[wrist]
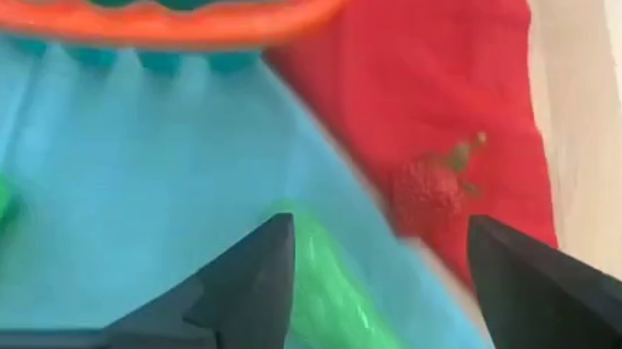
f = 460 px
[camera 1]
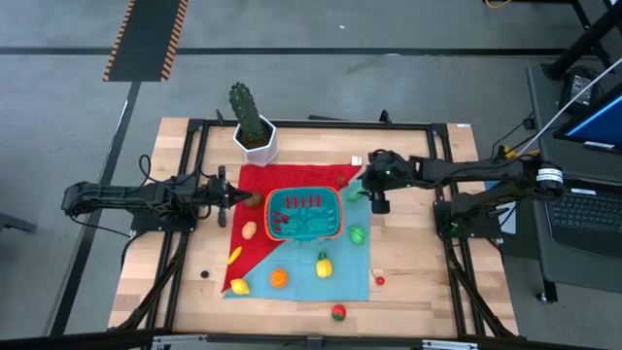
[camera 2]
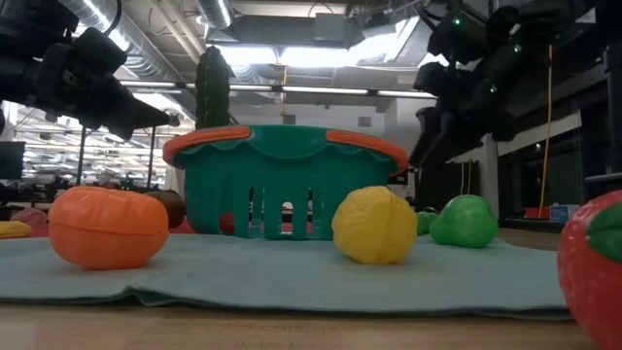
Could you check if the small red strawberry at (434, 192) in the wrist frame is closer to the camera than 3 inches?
No
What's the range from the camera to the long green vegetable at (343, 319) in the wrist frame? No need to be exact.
7 inches
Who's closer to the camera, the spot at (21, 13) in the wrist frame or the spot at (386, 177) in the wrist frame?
The spot at (21, 13) in the wrist frame
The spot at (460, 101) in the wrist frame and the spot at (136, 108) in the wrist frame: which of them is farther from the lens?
The spot at (460, 101) in the wrist frame
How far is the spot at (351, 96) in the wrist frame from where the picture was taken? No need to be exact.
9 inches
